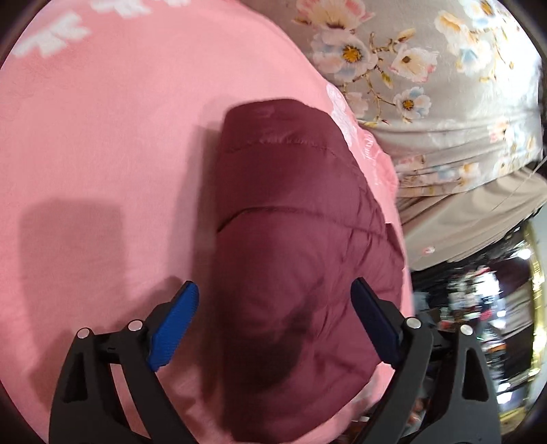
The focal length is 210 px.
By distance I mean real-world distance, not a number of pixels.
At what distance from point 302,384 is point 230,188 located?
0.13 m

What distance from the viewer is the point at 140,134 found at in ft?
0.42

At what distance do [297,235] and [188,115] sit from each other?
153 mm

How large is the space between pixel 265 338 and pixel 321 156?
123 mm

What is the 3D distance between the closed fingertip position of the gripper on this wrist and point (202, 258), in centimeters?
5.1

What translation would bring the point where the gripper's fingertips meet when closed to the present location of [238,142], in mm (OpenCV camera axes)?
(-25, -93, 15)

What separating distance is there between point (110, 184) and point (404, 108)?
3.009ft

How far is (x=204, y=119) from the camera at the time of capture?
0.605 ft

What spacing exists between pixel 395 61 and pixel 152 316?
2.712 ft

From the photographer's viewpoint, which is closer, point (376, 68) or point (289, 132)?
point (289, 132)

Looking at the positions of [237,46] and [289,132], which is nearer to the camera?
[289,132]

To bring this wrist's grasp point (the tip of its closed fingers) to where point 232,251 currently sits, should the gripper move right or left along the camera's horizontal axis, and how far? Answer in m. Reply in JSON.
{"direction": "left", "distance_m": 0.022}

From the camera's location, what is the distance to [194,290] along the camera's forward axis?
4.07 inches

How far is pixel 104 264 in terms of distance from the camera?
0.290 ft

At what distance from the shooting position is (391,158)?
2.872 feet

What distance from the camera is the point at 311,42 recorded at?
1.589ft

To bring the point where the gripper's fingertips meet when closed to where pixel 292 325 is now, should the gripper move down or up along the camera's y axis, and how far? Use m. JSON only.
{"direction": "down", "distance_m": 0.020}

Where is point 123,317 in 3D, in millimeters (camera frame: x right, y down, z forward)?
(-83, 53, 85)

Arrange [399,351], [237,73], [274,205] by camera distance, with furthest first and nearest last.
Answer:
[237,73], [274,205], [399,351]

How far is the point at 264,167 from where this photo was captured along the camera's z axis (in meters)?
0.13

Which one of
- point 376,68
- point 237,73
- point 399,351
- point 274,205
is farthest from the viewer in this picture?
point 376,68

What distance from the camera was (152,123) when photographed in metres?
0.14

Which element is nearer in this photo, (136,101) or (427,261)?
(136,101)

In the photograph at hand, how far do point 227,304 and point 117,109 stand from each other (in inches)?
6.60

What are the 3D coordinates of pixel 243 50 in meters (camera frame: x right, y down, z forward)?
(-0.059, -0.341, 0.313)

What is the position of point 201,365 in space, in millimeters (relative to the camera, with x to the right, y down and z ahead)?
(-46, 93, 106)

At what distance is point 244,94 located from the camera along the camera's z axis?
0.26 metres
